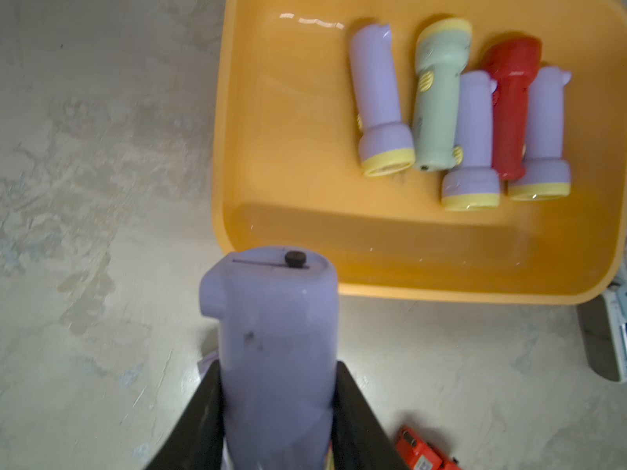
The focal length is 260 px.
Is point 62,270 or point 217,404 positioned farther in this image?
point 62,270

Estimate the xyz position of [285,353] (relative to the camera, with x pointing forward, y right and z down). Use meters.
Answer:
(0.068, -0.007, 0.028)

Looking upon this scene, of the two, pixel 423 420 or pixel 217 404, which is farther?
pixel 423 420

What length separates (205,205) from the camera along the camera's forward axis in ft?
0.78

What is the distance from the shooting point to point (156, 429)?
23.4 cm

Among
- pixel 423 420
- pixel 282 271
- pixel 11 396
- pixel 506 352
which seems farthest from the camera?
pixel 506 352

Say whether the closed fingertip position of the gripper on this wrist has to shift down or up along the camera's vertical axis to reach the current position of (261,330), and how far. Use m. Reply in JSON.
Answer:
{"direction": "up", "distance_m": 0.025}

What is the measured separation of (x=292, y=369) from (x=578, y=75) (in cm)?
39.4

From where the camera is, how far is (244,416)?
7.1cm

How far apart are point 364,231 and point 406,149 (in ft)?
0.27

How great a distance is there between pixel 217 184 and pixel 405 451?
0.30 metres

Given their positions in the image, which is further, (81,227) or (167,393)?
(167,393)

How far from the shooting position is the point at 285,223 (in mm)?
251

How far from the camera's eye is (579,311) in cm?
34.5

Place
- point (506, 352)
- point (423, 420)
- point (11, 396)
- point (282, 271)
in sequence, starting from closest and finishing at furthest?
point (282, 271)
point (11, 396)
point (423, 420)
point (506, 352)

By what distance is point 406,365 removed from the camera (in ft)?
0.96

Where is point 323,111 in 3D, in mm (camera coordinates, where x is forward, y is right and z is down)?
(256, 8, -113)

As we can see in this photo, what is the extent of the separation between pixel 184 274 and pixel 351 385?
0.20 m

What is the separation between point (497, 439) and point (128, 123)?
49.2 centimetres

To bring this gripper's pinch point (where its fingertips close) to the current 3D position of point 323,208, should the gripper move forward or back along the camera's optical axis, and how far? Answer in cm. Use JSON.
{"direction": "forward", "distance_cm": 16.4}

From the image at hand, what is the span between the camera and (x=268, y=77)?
0.24 metres

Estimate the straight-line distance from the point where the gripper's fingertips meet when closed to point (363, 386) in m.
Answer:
0.22

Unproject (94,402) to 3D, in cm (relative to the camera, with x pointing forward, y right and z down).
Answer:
(22.0, -19.8, 14.2)

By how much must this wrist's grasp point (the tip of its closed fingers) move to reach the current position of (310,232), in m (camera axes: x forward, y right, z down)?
(0.161, 0.007, -0.051)

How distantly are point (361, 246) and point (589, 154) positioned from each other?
0.790 ft

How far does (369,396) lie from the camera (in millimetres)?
284

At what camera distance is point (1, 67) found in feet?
0.63
